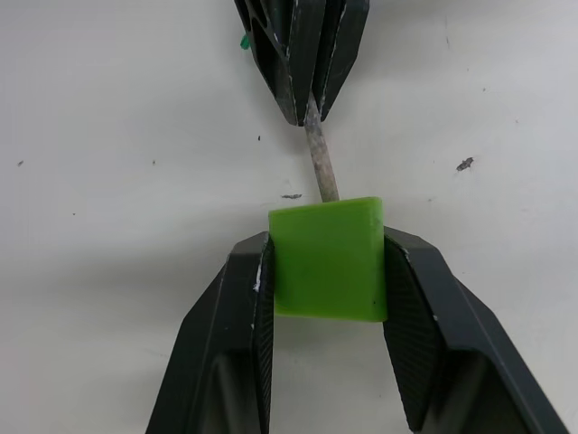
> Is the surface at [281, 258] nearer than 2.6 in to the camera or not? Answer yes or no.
No
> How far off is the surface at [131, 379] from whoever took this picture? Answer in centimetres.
Close to 10 cm.
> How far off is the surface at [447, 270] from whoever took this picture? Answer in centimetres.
Looks like 7 cm.
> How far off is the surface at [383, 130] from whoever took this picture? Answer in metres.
Approximately 0.11 m.
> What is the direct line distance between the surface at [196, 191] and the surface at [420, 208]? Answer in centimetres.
About 7 cm, straight-line.
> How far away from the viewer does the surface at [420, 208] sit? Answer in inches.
I'd estimate 4 in.
